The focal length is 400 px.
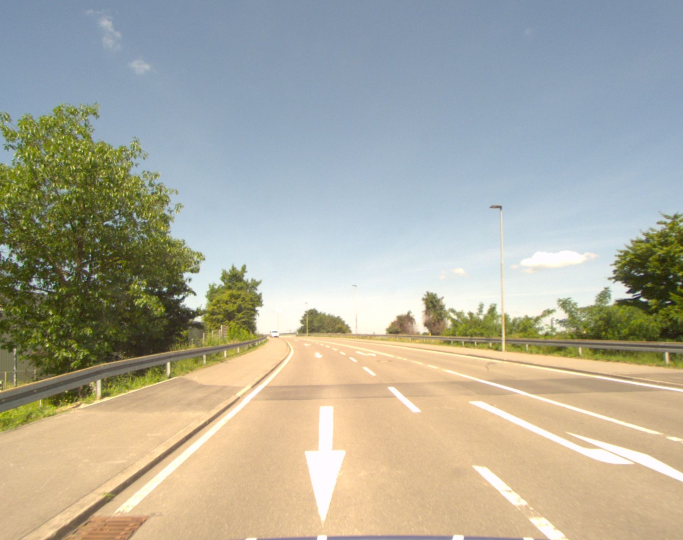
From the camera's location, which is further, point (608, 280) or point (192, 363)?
point (608, 280)

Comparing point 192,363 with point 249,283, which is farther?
point 249,283

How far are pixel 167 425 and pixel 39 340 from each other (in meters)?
9.39

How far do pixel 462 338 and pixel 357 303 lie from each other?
3297 centimetres

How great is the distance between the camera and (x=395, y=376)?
1351cm

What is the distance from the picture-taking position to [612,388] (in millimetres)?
10171

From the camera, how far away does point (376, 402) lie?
29.0 ft

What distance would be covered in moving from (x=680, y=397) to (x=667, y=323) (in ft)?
21.0

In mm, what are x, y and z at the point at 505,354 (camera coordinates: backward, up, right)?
(-21776, -4582, 8777)

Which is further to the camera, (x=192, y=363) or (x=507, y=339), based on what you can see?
(x=507, y=339)

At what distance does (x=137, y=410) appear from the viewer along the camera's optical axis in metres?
7.32

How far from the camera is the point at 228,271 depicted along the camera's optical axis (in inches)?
2162

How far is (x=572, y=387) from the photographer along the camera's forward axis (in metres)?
10.4

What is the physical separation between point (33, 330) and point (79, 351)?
92.3 inches

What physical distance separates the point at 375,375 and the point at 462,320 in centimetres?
1926

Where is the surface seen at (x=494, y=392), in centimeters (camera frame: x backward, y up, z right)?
(-980, -303, 376)

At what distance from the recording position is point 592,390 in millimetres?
9961

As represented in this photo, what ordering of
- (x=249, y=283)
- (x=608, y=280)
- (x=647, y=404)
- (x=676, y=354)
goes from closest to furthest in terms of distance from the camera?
(x=647, y=404)
(x=676, y=354)
(x=608, y=280)
(x=249, y=283)

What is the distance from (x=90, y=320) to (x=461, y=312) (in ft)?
86.1

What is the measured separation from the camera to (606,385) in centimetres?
1071

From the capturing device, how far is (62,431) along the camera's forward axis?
5.78m

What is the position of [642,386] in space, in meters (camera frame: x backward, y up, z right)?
(-10.17, -2.95, 7.55)

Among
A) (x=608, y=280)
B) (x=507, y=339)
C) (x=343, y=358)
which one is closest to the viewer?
(x=608, y=280)
